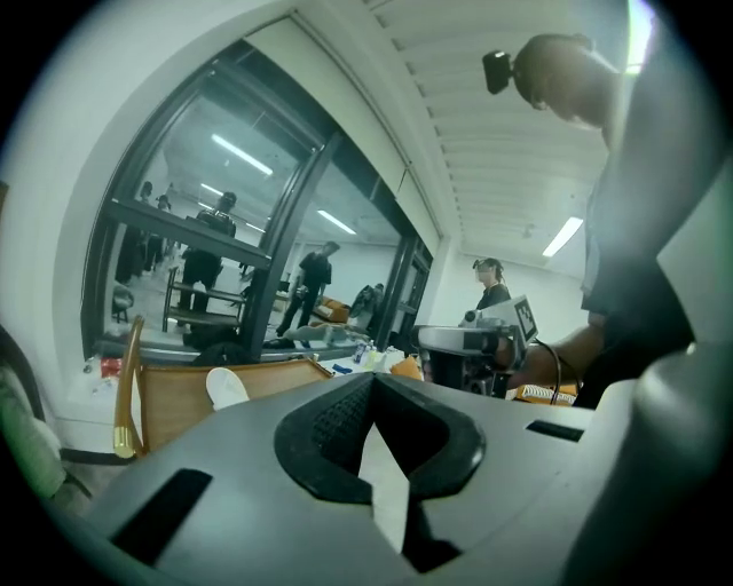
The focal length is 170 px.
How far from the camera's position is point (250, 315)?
896mm

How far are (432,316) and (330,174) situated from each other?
8.668ft

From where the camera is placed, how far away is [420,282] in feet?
9.90

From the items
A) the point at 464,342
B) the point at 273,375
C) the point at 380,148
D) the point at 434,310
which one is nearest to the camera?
the point at 464,342

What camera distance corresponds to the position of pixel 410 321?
9.687ft

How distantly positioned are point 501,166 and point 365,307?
94.38 inches

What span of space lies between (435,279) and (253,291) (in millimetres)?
2820

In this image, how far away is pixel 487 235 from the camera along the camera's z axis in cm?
290.9

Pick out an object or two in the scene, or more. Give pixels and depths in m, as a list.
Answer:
- white slipper (226, 388): 0.353 m

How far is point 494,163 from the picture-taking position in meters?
1.46

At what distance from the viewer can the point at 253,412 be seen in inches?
2.11

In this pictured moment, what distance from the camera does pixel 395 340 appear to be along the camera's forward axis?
2.53 m

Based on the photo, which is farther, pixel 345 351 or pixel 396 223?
pixel 396 223

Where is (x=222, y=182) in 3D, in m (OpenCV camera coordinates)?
(-0.760, -0.562, 0.651)

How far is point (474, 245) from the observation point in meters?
3.50

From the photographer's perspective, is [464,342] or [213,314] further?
[213,314]

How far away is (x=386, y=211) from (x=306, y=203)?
1259 mm

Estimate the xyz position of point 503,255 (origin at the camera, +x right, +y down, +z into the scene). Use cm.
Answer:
(289.1, -74.6, 314.2)
